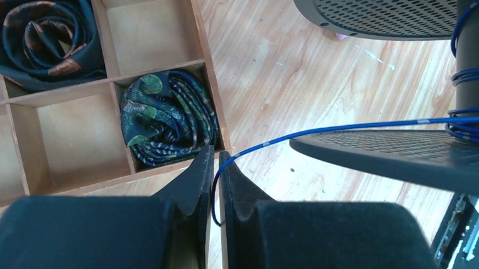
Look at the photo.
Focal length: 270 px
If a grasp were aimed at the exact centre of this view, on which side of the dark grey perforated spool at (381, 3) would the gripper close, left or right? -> left
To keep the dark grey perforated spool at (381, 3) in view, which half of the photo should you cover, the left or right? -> left
